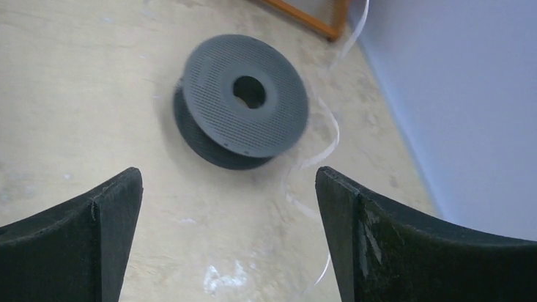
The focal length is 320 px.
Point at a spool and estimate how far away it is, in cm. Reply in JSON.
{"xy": [261, 129], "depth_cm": 44.4}
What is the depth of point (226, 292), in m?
0.41
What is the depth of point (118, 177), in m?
0.13
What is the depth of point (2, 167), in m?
0.37
